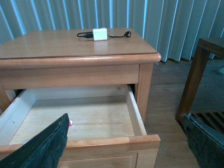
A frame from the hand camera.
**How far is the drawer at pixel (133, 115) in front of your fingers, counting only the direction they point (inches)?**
8.6

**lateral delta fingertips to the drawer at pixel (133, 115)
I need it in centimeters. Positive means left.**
-4.9

